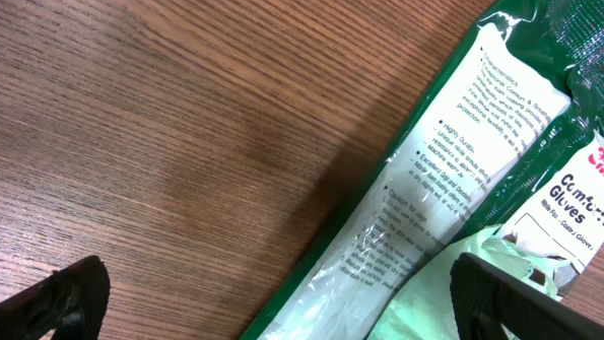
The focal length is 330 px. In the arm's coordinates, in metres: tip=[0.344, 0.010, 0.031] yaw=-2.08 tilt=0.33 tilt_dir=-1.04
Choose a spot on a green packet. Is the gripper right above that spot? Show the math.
Green packet: pixel (494, 99)
Where the gripper would land: (261, 221)
Gap right in the picture ~ 0.104 m
Gap up in the picture ~ 0.052 m
Picture right, in the arm's axes = (cos(yaw), sin(yaw)) = (cos(-2.08), sin(-2.08)) = (-0.487, -0.873)
Picture up, in the arm's axes = (-sin(yaw), cos(yaw)) = (0.873, -0.487)
Move = gap right * picture right + gap up * picture up = 0.104 * (-0.487, -0.873) + 0.052 * (0.873, -0.487) = (-0.005, -0.116) m
New position = tip + move = (0.344, 0.010) + (-0.005, -0.116) = (0.339, -0.106) m
Distance to move = sqrt((-0.005)**2 + (-0.116)**2) = 0.116 m
Lined up (within 0.02 m)? 0.116 >= 0.02, so no
